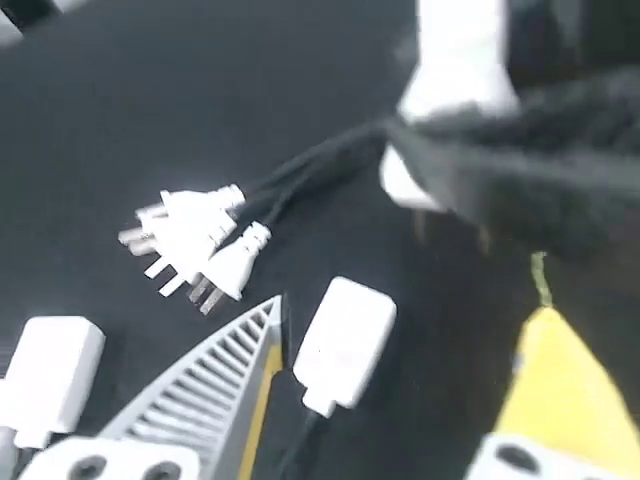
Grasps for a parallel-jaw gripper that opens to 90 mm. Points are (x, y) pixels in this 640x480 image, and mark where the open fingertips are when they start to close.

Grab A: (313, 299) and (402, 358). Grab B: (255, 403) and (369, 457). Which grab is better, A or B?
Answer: A

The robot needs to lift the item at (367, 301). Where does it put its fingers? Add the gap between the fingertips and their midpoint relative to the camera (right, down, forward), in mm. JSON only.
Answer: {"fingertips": [[292, 331], [399, 379]], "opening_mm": 54, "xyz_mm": [16, 56, 211]}

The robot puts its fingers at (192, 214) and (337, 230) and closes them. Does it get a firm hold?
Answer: No

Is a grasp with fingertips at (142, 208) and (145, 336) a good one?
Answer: No

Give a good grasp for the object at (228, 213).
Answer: [[149, 257], [289, 235]]

